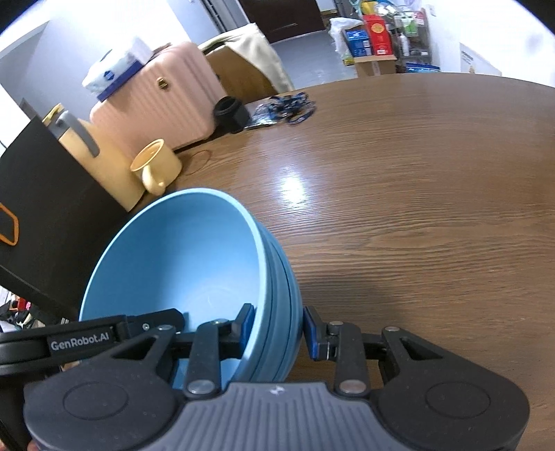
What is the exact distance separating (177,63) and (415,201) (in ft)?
1.621

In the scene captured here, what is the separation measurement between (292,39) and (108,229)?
4.626 metres

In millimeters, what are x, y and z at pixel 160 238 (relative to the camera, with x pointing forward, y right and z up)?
(171, -85, 9)

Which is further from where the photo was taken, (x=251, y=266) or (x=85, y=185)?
(x=85, y=185)

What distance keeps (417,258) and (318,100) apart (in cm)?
40.8

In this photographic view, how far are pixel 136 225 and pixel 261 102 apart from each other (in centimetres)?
54.0

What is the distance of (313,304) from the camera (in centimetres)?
27.8

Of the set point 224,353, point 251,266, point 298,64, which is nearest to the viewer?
point 224,353

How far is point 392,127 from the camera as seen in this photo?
369 mm

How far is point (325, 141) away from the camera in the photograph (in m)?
0.405

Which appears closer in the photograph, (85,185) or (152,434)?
(152,434)

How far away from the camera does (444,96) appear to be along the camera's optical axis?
36.7 cm

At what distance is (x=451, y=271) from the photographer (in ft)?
0.765

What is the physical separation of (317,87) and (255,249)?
53.8 cm

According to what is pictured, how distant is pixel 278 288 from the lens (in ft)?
0.361

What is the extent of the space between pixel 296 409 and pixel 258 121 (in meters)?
0.548

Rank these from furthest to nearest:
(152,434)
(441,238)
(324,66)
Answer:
(324,66) > (441,238) > (152,434)

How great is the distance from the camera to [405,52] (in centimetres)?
133.3

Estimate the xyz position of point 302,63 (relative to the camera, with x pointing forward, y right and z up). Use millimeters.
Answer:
(2537, 280, 2292)

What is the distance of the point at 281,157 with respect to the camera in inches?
16.68

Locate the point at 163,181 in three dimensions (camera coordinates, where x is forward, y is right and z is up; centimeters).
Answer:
(50.1, -24.8, 14.8)

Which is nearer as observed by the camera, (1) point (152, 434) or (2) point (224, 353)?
(1) point (152, 434)

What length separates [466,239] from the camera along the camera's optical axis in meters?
0.241
